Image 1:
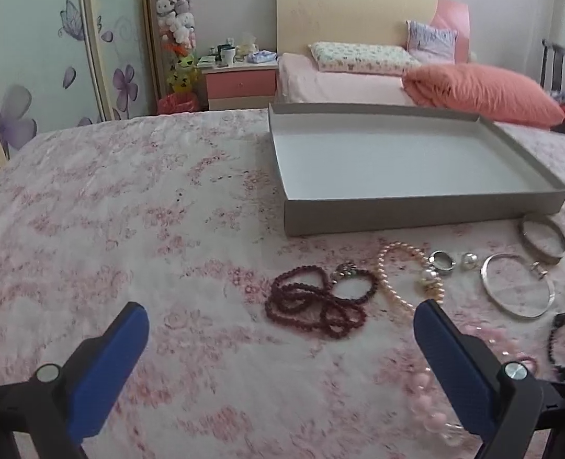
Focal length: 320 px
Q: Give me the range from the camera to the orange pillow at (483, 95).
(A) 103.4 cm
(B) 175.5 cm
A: A
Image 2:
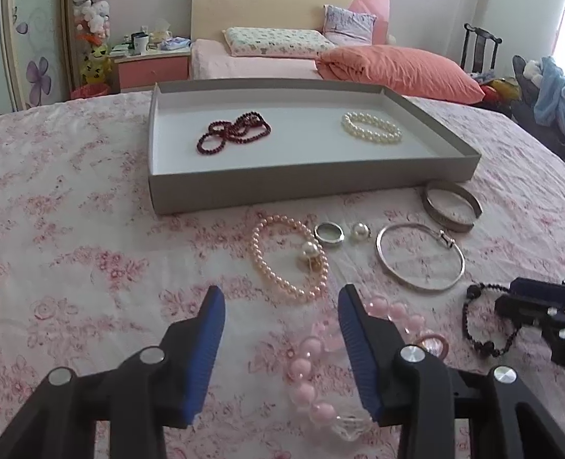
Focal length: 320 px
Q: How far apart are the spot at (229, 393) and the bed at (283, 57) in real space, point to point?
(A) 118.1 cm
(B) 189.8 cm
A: B
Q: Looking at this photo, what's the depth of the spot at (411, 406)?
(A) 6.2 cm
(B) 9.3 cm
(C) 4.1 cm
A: A
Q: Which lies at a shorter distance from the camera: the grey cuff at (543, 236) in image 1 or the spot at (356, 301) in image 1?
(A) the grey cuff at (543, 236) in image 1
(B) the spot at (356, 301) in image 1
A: B
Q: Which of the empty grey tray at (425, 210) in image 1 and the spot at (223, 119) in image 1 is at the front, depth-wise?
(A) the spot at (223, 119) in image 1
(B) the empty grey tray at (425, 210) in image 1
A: B
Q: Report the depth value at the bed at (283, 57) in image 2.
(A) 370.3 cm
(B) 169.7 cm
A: B
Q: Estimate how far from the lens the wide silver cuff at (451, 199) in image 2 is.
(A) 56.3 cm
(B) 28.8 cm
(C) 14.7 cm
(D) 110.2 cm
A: B
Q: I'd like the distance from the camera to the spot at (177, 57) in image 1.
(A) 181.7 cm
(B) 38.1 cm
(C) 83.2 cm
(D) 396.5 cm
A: A
